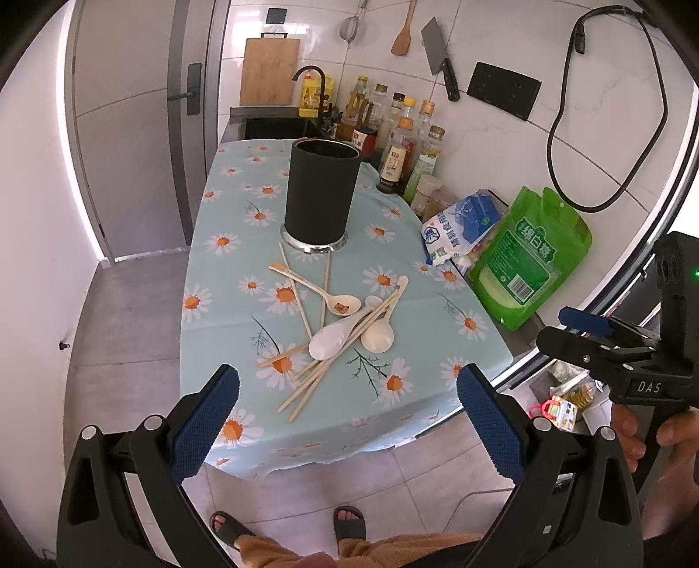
Operator: is the spot at pixel (164, 294) closer than 600 mm to the camera
Reply YES or NO.
Robot: NO
Operator: From the camera's point of view, which is nearer: the spot at pixel (305, 233) or the spot at pixel (127, 213)? Tell me briefly.
Robot: the spot at pixel (305, 233)
Operator: In three-dimensional space, how far apart are the spot at pixel (129, 261) and the spot at pixel (513, 442) (millimeters)? Tell me briefly.
Robot: ~2119 mm
Operator: Which would the camera see as farther away: the spot at pixel (353, 225) or the spot at pixel (513, 442)? Answer in a sentence.
Robot: It would be the spot at pixel (353, 225).
Operator: What distance separates the spot at pixel (129, 261) from the camera (millimeters)? Tell me briefly.
Robot: 1419 mm or so.
Operator: What's the z-distance of the spot at pixel (430, 360) from the camera (millimeters)? Answer in a sentence.
Robot: The spot at pixel (430, 360) sits about 345 mm away.
Operator: how far between the spot at pixel (430, 360) and the spot at pixel (164, 294)
(in millimeters) Answer in a sentence.
Robot: I get 1575 mm.
